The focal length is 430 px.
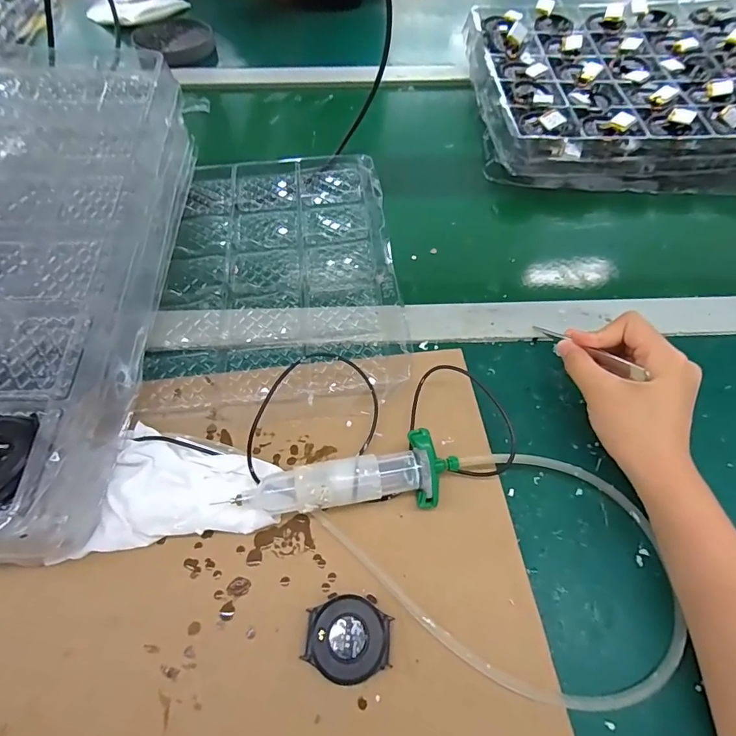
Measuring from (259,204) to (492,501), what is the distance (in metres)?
0.375

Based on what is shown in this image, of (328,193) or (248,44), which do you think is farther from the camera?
(248,44)

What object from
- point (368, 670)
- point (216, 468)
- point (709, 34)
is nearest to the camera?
point (368, 670)

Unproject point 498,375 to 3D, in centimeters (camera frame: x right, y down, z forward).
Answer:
(10.9, 0.6, 36.3)

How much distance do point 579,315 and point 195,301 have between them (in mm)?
348

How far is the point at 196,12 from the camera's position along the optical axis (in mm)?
751

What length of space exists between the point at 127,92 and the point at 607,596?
57.6 centimetres

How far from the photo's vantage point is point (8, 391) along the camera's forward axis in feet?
0.896

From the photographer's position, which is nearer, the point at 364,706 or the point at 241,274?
the point at 364,706

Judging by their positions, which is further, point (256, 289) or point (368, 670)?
point (256, 289)

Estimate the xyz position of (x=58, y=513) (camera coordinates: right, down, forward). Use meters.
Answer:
(-0.181, 0.085, 0.254)

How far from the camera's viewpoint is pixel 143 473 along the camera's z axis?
0.294m

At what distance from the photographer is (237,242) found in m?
0.432

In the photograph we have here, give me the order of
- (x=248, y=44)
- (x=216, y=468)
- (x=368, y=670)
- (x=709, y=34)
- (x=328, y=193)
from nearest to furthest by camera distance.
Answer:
(x=368, y=670) < (x=216, y=468) < (x=328, y=193) < (x=709, y=34) < (x=248, y=44)

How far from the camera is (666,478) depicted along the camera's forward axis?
0.264 meters

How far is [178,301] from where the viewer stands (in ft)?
1.290

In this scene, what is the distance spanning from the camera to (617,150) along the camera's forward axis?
470mm

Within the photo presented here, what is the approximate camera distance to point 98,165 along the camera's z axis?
373mm

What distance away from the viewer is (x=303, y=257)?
0.427 metres

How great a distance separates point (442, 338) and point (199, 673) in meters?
0.289

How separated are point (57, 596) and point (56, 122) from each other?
392 mm

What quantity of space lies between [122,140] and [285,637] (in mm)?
412

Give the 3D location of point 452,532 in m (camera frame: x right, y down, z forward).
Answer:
(0.057, 0.111, 0.292)
